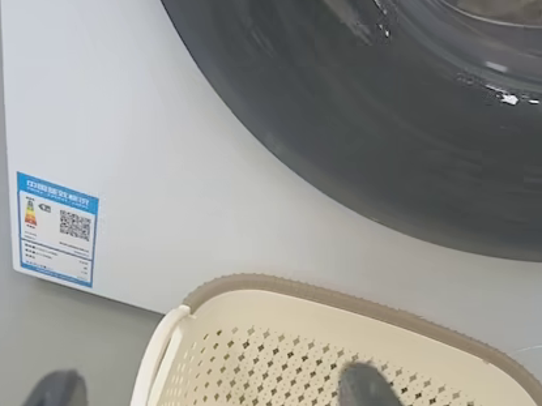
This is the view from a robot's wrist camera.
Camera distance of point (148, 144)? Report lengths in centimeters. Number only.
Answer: 43.6
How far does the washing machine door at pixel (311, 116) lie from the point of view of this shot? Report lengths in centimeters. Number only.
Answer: 36.7
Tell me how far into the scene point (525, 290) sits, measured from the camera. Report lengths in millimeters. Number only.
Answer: 471
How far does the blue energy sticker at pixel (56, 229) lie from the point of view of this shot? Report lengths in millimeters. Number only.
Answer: 500
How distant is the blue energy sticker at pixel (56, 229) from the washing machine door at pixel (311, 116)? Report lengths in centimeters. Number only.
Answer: 24.4
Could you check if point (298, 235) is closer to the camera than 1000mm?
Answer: yes
